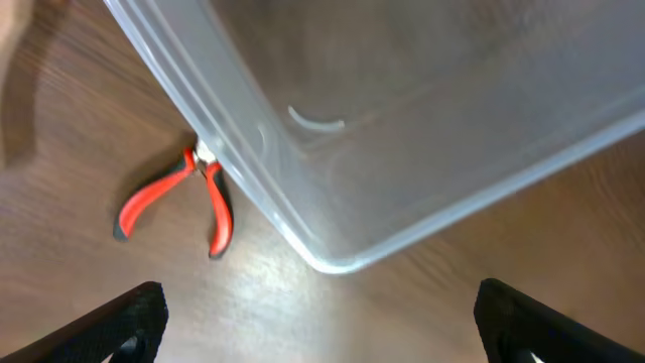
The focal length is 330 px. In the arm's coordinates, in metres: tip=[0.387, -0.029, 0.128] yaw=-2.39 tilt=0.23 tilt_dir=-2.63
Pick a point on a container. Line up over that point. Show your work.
Container: at (381, 111)
Where the gripper would land: (275, 131)
Error right in the image ~ 0.073 m
Error up in the image ~ 0.009 m
Image right, in the arm's axes = (cos(yaw), sin(yaw)) = (cos(-2.39), sin(-2.39)) = (-0.731, -0.683)
Image up, in the arm's axes = (-sin(yaw), cos(yaw)) = (0.683, -0.731)
Move = error right * image right + error up * image up = 0.073 * (-0.731, -0.683) + 0.009 * (0.683, -0.731) = (-0.047, -0.056) m
Goal = tip + move = (0.387, -0.029) + (-0.047, -0.056) = (0.340, -0.085) m
Length of the move = sqrt((-0.047)**2 + (-0.056)**2) = 0.073 m
Lined up already (within 0.02 m)? 0.073 >= 0.02, so no
